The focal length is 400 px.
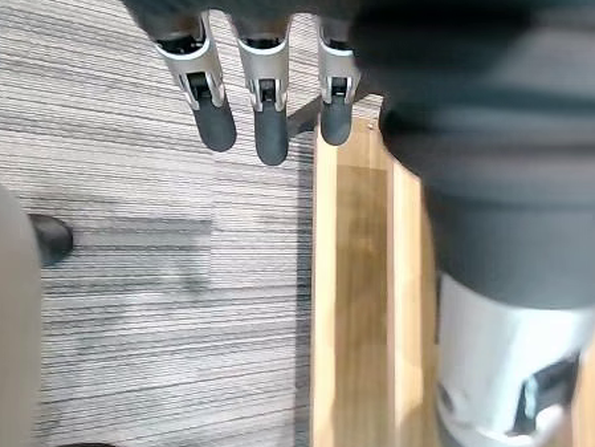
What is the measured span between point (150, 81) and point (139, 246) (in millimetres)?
228

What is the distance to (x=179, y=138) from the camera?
568mm

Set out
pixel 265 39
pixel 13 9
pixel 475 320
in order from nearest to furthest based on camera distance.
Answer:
pixel 475 320 < pixel 265 39 < pixel 13 9

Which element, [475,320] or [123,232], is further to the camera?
[123,232]

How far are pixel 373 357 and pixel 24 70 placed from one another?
59.0 centimetres

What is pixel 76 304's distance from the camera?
514mm

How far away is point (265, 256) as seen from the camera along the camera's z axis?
2.052 feet

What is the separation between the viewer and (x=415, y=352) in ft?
1.305

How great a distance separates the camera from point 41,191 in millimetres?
498

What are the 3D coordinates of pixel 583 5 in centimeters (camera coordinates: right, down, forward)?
(3.1, -2.3, 4.1)

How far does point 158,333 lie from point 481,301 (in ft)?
1.824

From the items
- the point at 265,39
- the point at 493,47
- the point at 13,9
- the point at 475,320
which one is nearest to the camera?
the point at 493,47

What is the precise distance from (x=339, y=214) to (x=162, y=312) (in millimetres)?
281

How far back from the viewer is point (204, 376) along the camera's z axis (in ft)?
1.910

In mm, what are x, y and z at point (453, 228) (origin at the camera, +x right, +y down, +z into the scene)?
(25, 1, 62)

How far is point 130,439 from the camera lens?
540mm

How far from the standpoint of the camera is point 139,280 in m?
0.546

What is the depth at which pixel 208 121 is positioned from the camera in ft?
0.504

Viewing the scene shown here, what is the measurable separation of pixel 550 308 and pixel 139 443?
2.008ft

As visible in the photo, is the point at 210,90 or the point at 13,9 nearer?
the point at 210,90

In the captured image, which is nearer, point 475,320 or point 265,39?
point 475,320

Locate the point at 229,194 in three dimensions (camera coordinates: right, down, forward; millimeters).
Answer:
(-101, -45, 601)

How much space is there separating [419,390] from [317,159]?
1.030 ft
